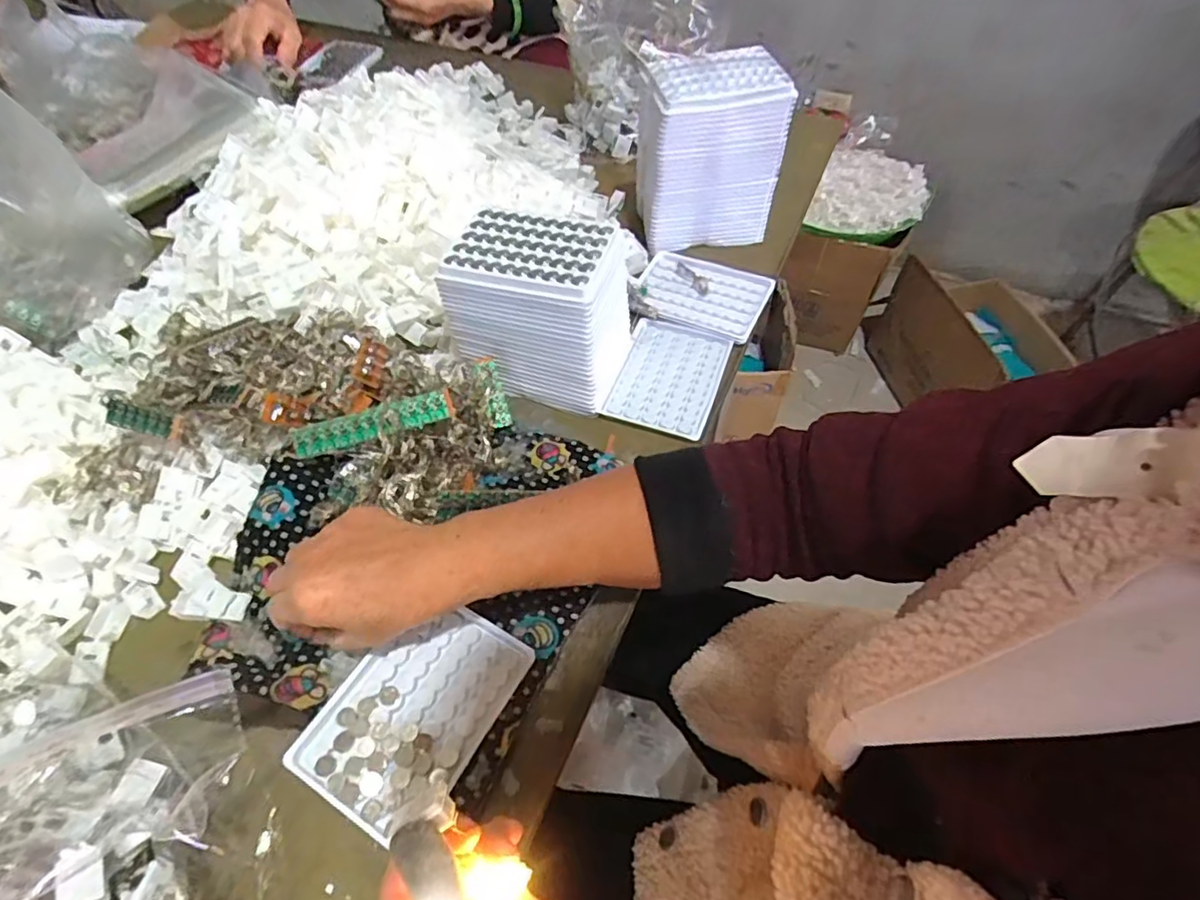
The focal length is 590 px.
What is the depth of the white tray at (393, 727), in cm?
36.8
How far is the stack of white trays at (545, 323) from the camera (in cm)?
50.2
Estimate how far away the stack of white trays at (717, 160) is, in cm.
61.3
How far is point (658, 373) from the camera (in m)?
0.541
